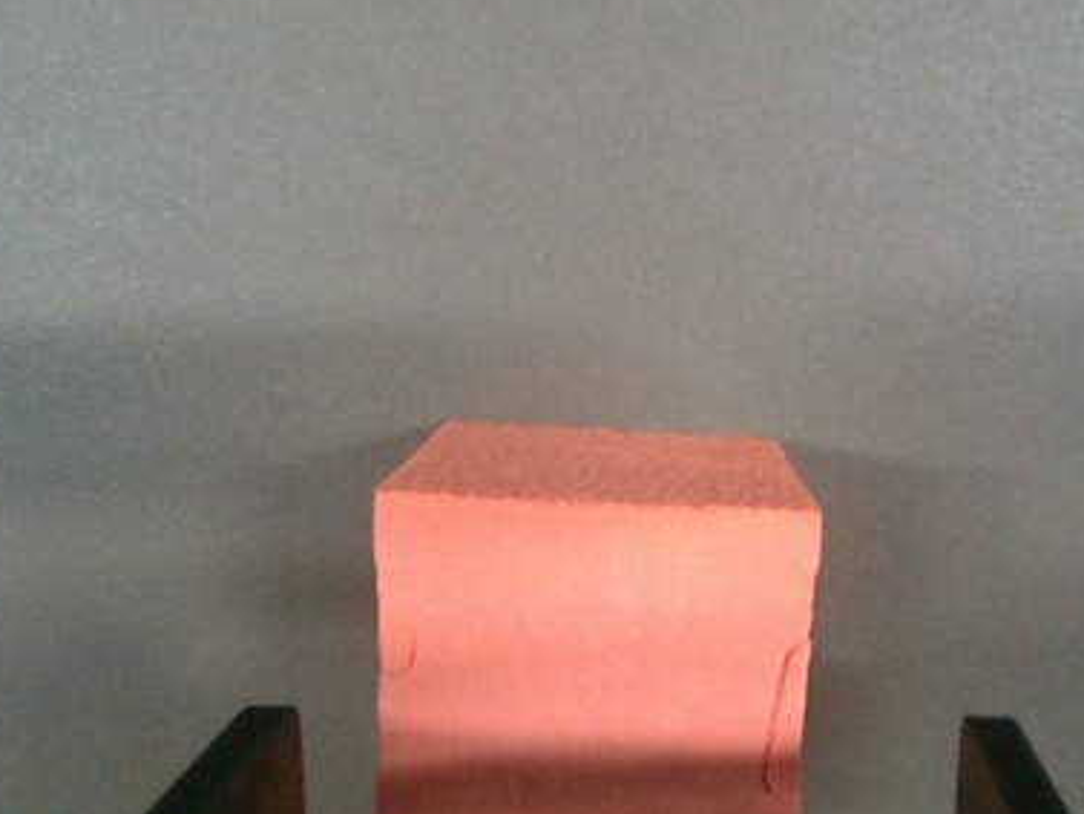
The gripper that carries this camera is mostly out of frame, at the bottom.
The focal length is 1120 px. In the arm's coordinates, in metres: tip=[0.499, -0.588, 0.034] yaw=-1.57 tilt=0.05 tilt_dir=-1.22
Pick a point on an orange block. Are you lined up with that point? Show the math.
Orange block: at (590, 605)
Where the gripper would land: (632, 778)
Gap right in the image ≈ -0.004 m
Gap up in the image ≈ 0.033 m
Image right, in the arm's axes = (cos(yaw), sin(yaw)) = (cos(-1.57), sin(-1.57)) = (0.001, -1.000)
Image up, in the arm's axes = (-sin(yaw), cos(yaw)) = (1.000, 0.001)
Move = gap right × image right + gap up × image up = -0.004 × (0.001, -1.000) + 0.033 × (1.000, 0.001) = (0.033, 0.004) m
New position = tip + move = (0.499, -0.588) + (0.033, 0.004) = (0.532, -0.584) m
Length of the move = √(0.033² + 0.004²) = 0.033 m
Lined up (within 0.02 m)? 0.033 ≥ 0.02, so no
